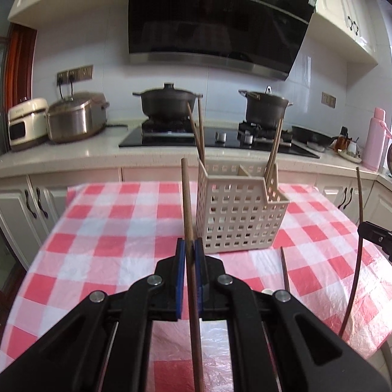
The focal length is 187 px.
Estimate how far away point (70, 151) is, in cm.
53.8
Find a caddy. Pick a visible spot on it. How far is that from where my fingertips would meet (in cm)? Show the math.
Where the fingertips would meet: pixel (189, 247), depth ≈ 13.1 cm
Caddy: pixel (239, 211), depth ≈ 27.2 cm
Forward = object depth − fingertip depth = 27.2 − 13.1 = 14.1 cm
Right of the fingertips ≈ 7.4 cm
Down from the fingertips ≈ -1.5 cm
Distance = √(forward² + right² + down²) = √(14.1² + 7.4² + (-1.5)²) = 16.0 cm
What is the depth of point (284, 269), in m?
0.279
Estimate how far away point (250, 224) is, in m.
0.287
